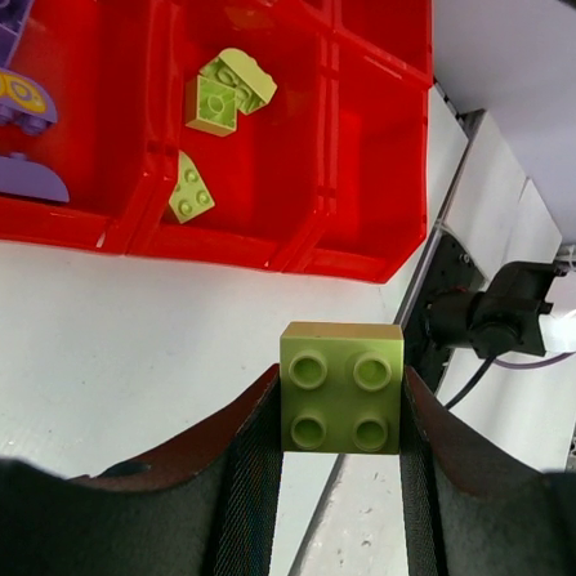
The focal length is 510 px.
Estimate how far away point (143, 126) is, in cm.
27.4
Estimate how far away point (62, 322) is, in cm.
31.4
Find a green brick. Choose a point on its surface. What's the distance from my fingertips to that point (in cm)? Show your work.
Where the fingertips would meet: pixel (342, 372), depth ≈ 14.9 cm
Green brick: pixel (340, 370), depth ≈ 13.1 cm
Ahead = object depth − fingertip depth = 13.1 − 14.9 = -1.8 cm
Right of the fingertips ≈ 0.0 cm
Down from the fingertips ≈ -0.3 cm
Straight-line distance = √(ahead² + right² + down²) = √((-1.8)² + 0.0² + (-0.3)²) = 1.8 cm
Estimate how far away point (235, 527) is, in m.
0.080
